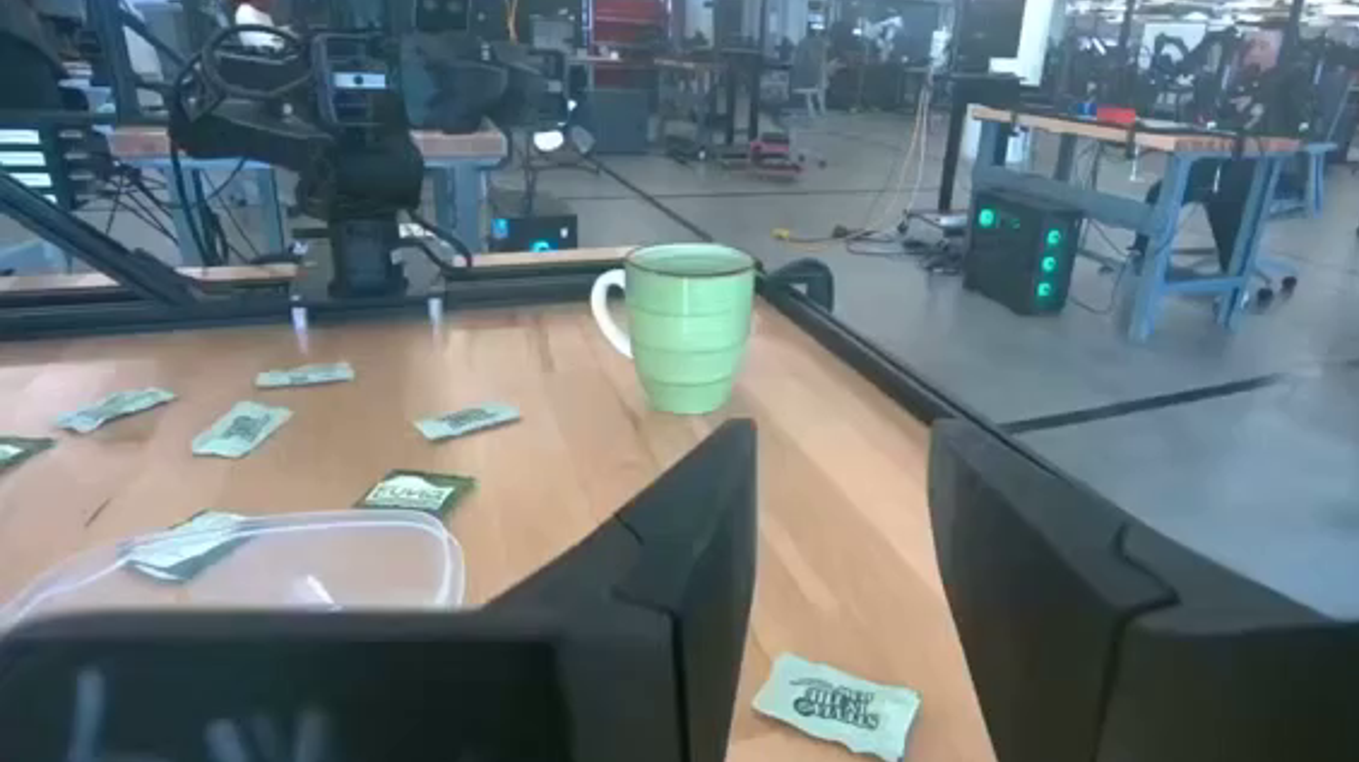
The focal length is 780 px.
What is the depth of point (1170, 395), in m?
2.80
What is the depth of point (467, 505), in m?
0.42
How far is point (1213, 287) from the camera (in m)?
3.42
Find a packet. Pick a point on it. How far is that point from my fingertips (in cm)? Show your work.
Where the fingertips would meet: pixel (844, 476), depth ≈ 10.9 cm
Packet: pixel (840, 705), depth ≈ 30.6 cm
Ahead = object depth - fingertip depth = 30.6 - 10.9 = 19.7 cm
Right of the fingertips ≈ 1.8 cm
Down from the fingertips ≈ 12.4 cm
Straight-line distance = √(ahead² + right² + down²) = √(19.7² + 1.8² + 12.4²) = 23.3 cm
